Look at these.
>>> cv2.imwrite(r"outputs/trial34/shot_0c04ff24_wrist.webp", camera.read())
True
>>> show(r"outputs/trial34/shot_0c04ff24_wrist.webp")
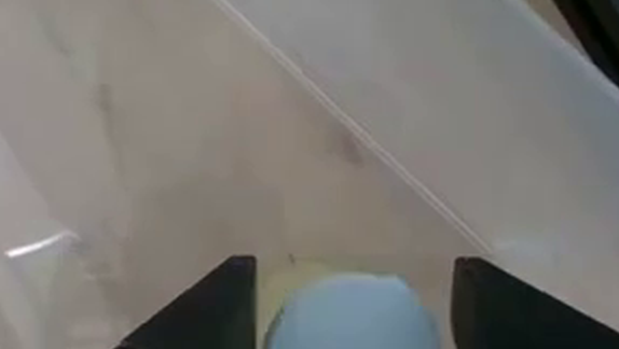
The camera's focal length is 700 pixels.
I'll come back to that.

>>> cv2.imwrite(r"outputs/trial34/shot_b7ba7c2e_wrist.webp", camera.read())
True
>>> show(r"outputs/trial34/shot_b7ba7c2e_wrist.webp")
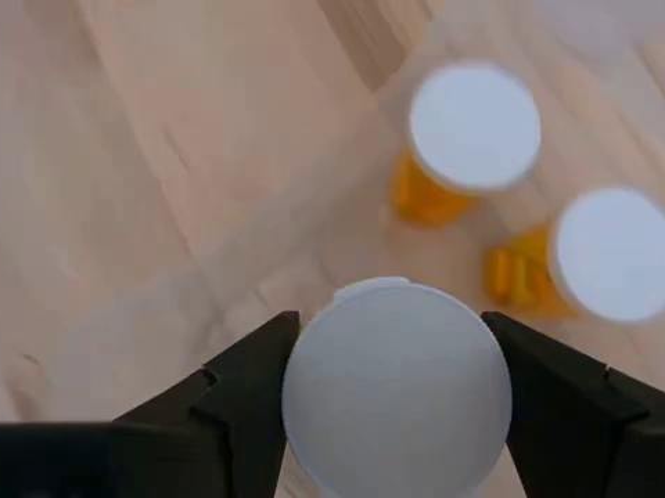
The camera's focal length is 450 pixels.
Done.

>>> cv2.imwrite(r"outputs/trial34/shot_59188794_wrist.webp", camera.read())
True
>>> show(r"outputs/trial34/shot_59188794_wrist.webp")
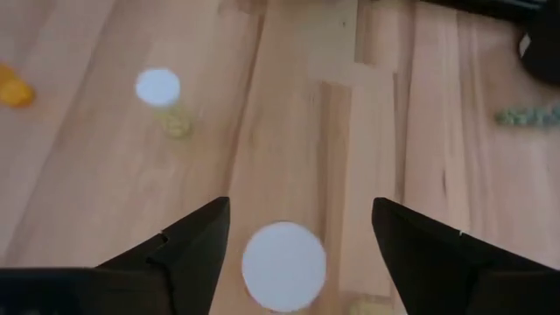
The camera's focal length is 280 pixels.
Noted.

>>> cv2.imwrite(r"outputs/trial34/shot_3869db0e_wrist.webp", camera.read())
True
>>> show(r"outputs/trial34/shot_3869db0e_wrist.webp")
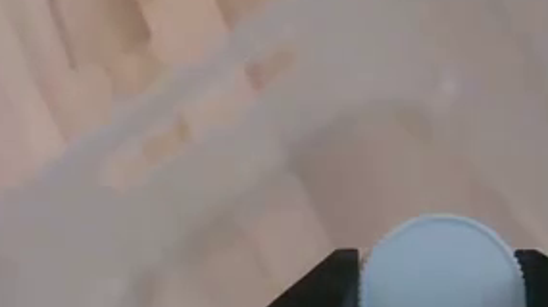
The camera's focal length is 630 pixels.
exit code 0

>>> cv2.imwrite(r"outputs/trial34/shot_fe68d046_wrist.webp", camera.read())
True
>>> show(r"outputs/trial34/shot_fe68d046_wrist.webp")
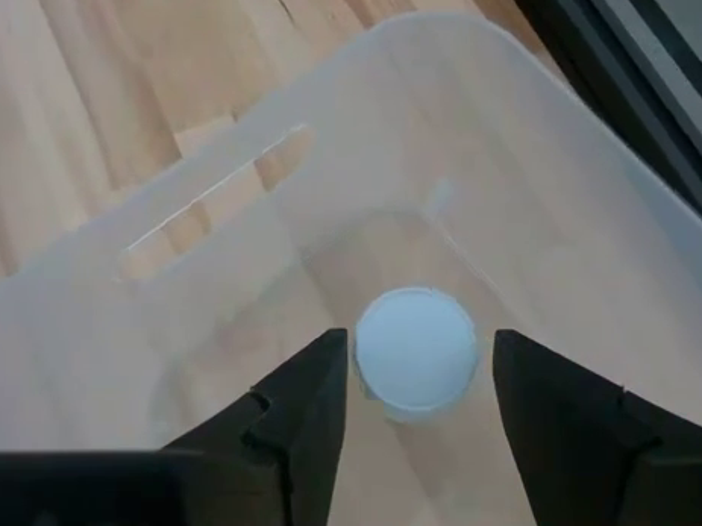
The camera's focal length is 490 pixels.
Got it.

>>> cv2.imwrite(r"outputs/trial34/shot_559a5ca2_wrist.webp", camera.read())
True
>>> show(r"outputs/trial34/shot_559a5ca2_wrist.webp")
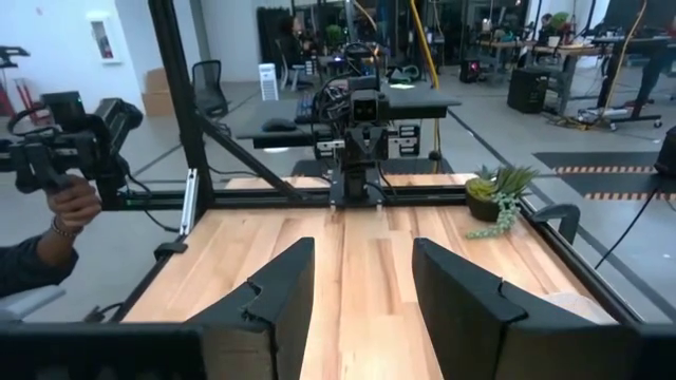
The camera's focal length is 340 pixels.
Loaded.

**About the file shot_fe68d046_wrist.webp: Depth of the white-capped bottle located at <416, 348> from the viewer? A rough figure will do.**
10 centimetres

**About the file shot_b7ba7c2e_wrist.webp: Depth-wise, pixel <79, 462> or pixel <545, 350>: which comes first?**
pixel <79, 462>

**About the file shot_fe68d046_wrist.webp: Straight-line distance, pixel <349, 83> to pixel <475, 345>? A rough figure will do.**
13 centimetres

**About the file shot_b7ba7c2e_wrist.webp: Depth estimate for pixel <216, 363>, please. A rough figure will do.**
8 centimetres

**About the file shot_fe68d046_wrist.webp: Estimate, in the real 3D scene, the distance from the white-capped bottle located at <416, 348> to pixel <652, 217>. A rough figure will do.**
14 centimetres

